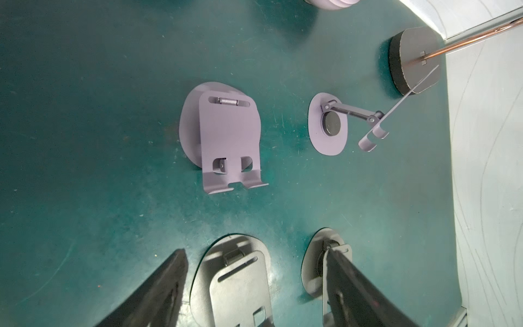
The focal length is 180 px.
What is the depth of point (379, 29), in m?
0.34
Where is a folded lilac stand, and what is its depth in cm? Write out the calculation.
Position in the image: (227, 138)
Opposite edges: (180, 142), (260, 130)
Apparent size = sqrt((260 - 180)^2 + (142 - 130)^2) = 81 px
Real size ≈ 7.7 cm
Distance = focal length * real size / apparent size = 180 * 7.7 / 81 = 17.1 cm
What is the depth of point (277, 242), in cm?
21.1
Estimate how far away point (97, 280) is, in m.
0.13
